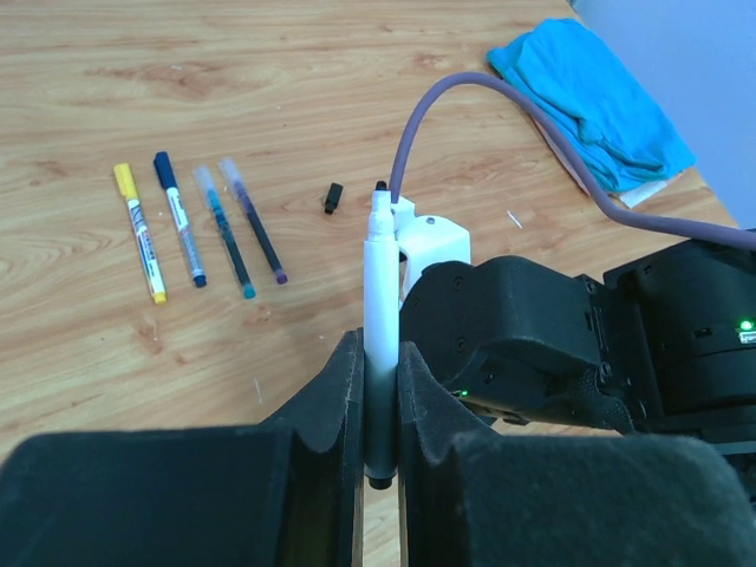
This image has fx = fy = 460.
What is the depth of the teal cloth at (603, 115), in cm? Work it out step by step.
Real span ≈ 26.9 cm
Edge pixels: (528, 33), (661, 179)
Span in the image = √((661 - 528)² + (179 - 33)²) = 197 px
Depth = focal length · real span / span in the image = 460 · 26.9 / 197 = 62.8 cm
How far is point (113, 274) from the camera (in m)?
0.380
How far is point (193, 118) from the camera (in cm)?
46.9
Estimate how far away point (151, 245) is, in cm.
39.4
